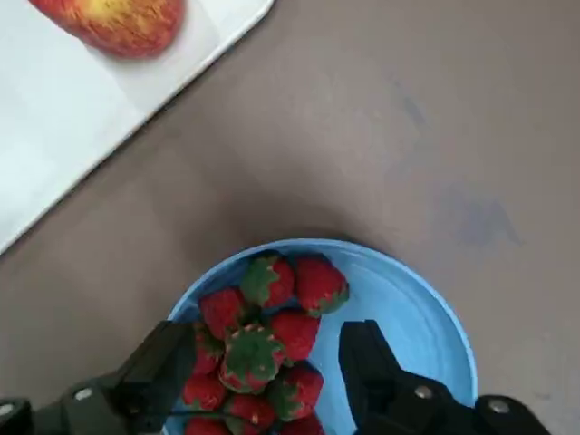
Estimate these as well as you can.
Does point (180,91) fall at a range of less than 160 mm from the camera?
no
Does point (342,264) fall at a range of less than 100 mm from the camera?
no
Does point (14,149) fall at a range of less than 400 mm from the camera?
yes
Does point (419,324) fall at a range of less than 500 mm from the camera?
yes
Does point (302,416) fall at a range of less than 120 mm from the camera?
no
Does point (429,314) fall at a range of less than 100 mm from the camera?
no
